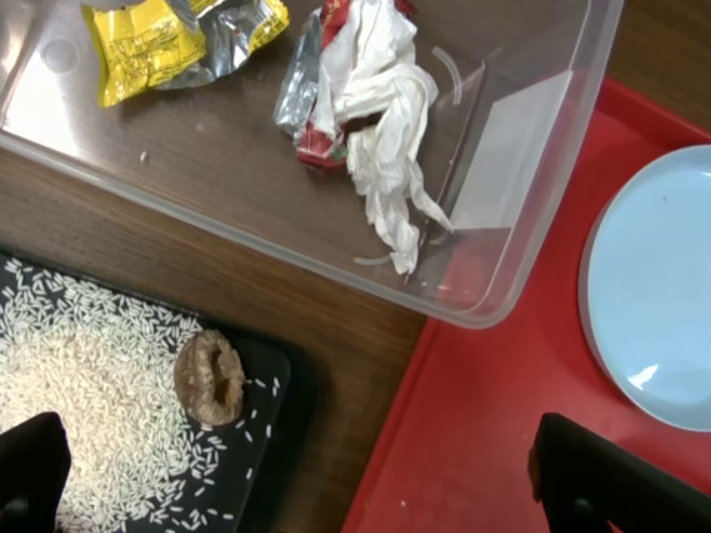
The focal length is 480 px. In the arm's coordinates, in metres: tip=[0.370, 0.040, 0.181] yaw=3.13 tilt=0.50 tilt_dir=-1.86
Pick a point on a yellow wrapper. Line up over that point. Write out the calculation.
Yellow wrapper: at (147, 43)
Where the gripper would land: (255, 332)
Gap right in the image ≈ -0.060 m
Gap up in the image ≈ 0.154 m
Image right, in the arm's axes = (cos(yaw), sin(yaw)) = (cos(3.13), sin(3.13)) = (-1.000, 0.012)
Image up, in the arm's axes = (-sin(yaw), cos(yaw)) = (-0.012, -1.000)
Move = gap right * image right + gap up * image up = -0.060 * (-1.000, 0.012) + 0.154 * (-0.012, -1.000) = (0.058, -0.155) m
Target = tip + move = (0.370, 0.040) + (0.058, -0.155) = (0.428, -0.115) m
Length of the move = sqrt(0.058^2 + (-0.155)^2) = 0.165 m
Lined up before the move (within 0.02 m)? 0.165 >= 0.02, so no
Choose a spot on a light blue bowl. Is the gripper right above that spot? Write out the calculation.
Light blue bowl: at (680, 256)
Where the gripper would land: (255, 332)
Gap right in the image ≈ 0.290 m
Gap up in the image ≈ 0.048 m
Image right, in the arm's axes = (cos(yaw), sin(yaw)) = (cos(3.13), sin(3.13)) = (-1.000, 0.012)
Image up, in the arm's axes = (-sin(yaw), cos(yaw)) = (-0.012, -1.000)
Move = gap right * image right + gap up * image up = 0.290 * (-1.000, 0.012) + 0.048 * (-0.012, -1.000) = (-0.291, -0.045) m
Target = tip + move = (0.370, 0.040) + (-0.291, -0.045) = (0.079, -0.005) m
Length of the move = sqrt((-0.291)^2 + (-0.045)^2) = 0.294 m
Lined up (within 0.02 m)? 0.294 >= 0.02, so no
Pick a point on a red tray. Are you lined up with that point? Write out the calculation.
Red tray: at (492, 376)
Where the gripper would land: (255, 332)
Gap right in the image ≈ 0.150 m
Gap up in the image ≈ -0.030 m
Image right, in the arm's axes = (cos(yaw), sin(yaw)) = (cos(3.13), sin(3.13)) = (-1.000, 0.012)
Image up, in the arm's axes = (-sin(yaw), cos(yaw)) = (-0.012, -1.000)
Move = gap right * image right + gap up * image up = 0.150 * (-1.000, 0.012) + (-0.030) * (-0.012, -1.000) = (-0.150, 0.032) m
Target = tip + move = (0.370, 0.040) + (-0.150, 0.032) = (0.220, 0.072) m
Length of the move = sqrt((-0.150)^2 + 0.032^2) = 0.153 m
Lined up (within 0.02 m)? 0.153 >= 0.02, so no
